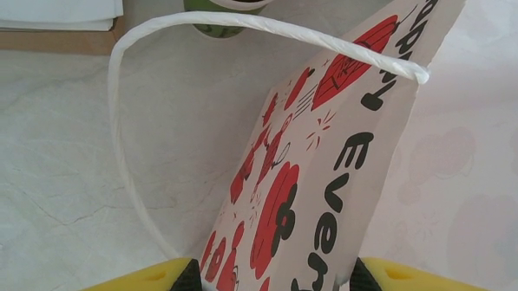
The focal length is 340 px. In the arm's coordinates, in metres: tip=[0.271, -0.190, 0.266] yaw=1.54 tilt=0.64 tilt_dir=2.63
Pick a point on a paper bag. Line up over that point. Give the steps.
Paper bag: pixel (305, 203)
Spot straight below the gripper: (189, 210)
Gap right in the image ≈ 0.022 m
Gap up in the image ≈ 0.017 m
Image right, in the arm's axes = (cos(yaw), sin(yaw)) = (cos(1.54), sin(1.54)) = (0.031, 1.000)
Image up, in the arm's axes = (-sin(yaw), cos(yaw)) = (-1.000, 0.031)
Move = gap right * image right + gap up * image up = 0.022 * (0.031, 1.000) + 0.017 * (-1.000, 0.031) = (-0.016, 0.023) m
New position = tip + move = (0.271, -0.190) + (-0.016, 0.023) = (0.255, -0.167) m
Distance to move = sqrt((-0.016)^2 + 0.023^2) = 0.028 m
Lined up to begin with (within 0.02 m)? 0.028 >= 0.02, so no
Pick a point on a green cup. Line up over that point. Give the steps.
Green cup: pixel (195, 2)
Spot straight below the gripper: (189, 210)
Gap right in the image ≈ -0.006 m
Gap up in the image ≈ 0.168 m
Image right, in the arm's axes = (cos(yaw), sin(yaw)) = (cos(1.54), sin(1.54)) = (0.031, 1.000)
Image up, in the arm's axes = (-sin(yaw), cos(yaw)) = (-1.000, 0.031)
Move = gap right * image right + gap up * image up = -0.006 * (0.031, 1.000) + 0.168 * (-1.000, 0.031) = (-0.168, -0.001) m
New position = tip + move = (0.271, -0.190) + (-0.168, -0.001) = (0.103, -0.191) m
Distance to move = sqrt((-0.168)^2 + (-0.001)^2) = 0.168 m
Lined up to begin with (within 0.02 m)? 0.168 >= 0.02, so no
